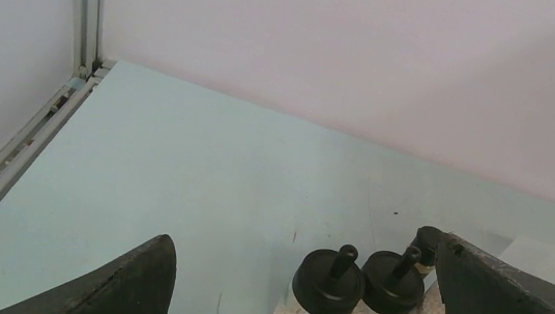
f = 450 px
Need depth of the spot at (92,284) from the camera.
around 3.9 in

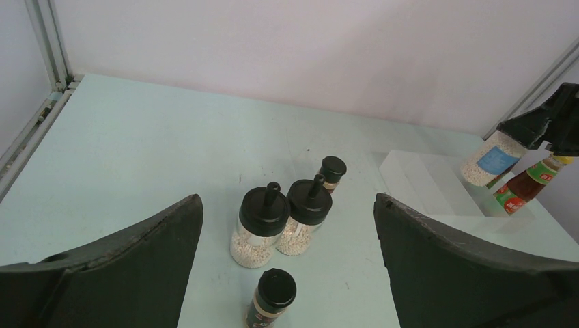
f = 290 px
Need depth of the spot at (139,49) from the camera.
around 23.9 in

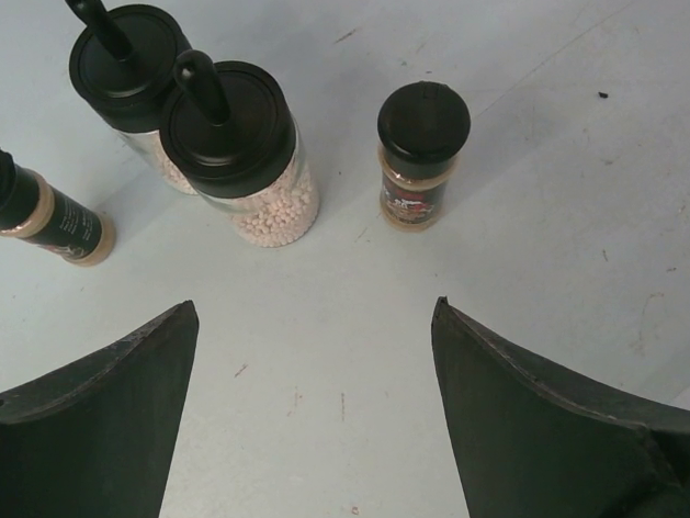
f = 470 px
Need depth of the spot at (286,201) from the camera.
around 10.2 in

